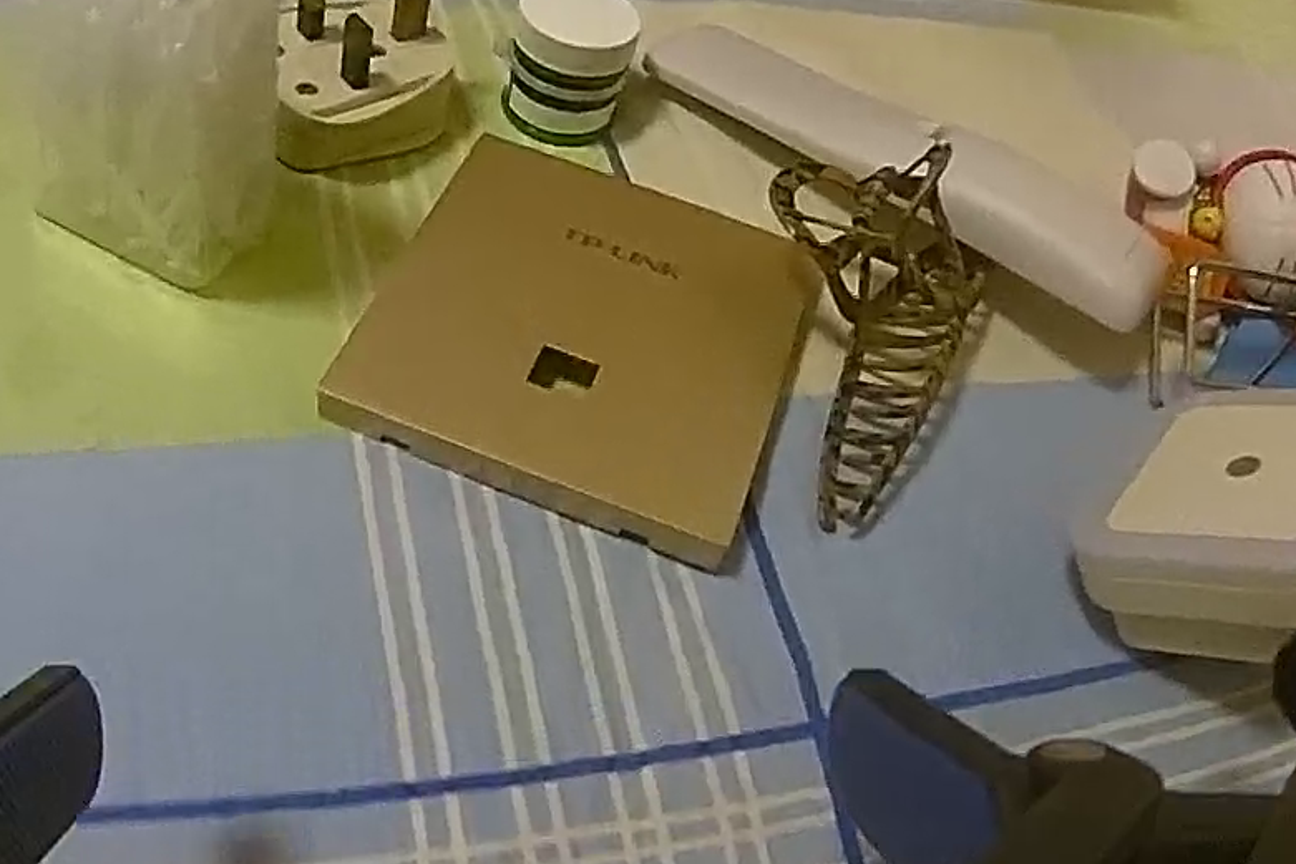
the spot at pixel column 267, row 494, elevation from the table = 0.0cm.
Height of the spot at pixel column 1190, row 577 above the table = 3.2cm.
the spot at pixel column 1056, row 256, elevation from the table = 2.6cm.
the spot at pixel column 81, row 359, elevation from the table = 0.0cm.
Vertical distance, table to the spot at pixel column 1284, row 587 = 4.7cm.
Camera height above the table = 19.9cm.
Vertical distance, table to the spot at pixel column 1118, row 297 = 2.7cm.
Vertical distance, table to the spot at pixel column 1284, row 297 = 2.5cm.
